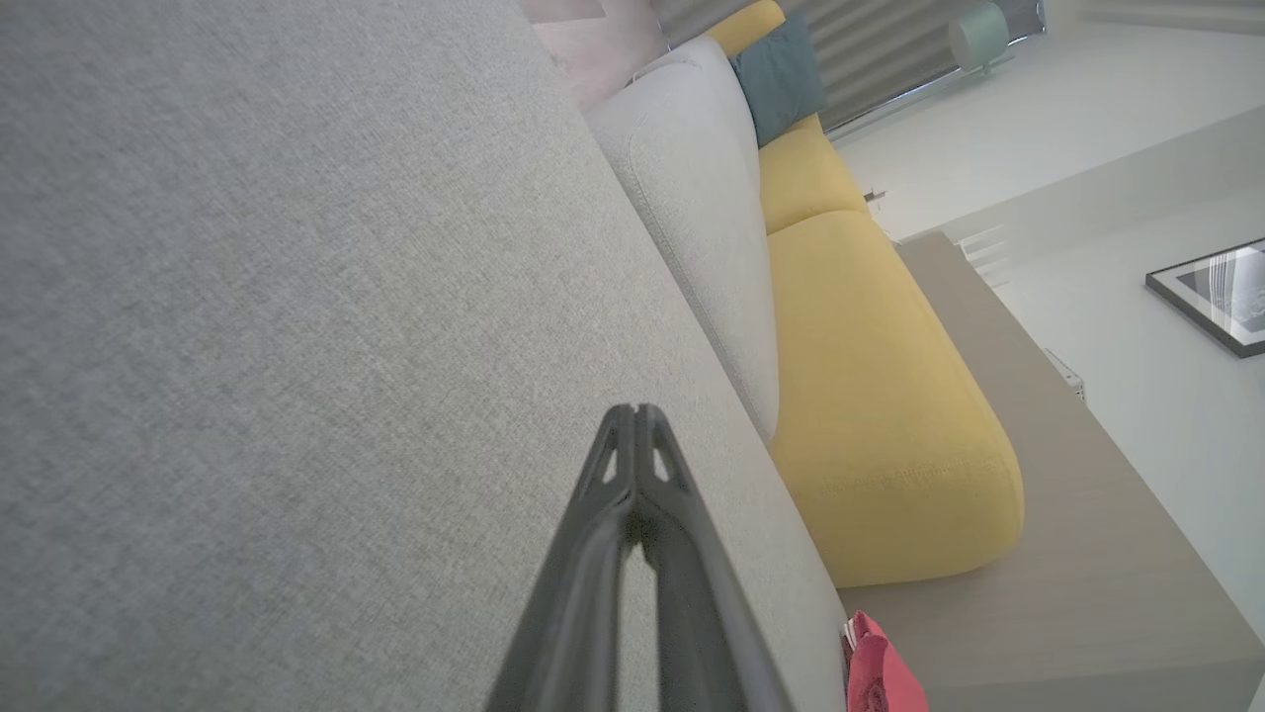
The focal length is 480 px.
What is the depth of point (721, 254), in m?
0.721
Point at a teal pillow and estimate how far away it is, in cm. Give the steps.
Location: (775, 65)
Endpoints: (766, 36), (795, 122)
Apparent span = √((795 − 766)² + (122 − 36)²) = 91 px
Actual span ≈ 42.8 cm
Depth = focal length × actual span ÷ apparent span = 480 × 42.8 ÷ 91 = 225.8 cm
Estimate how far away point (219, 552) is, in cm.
11.0
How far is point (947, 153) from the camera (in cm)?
218.7
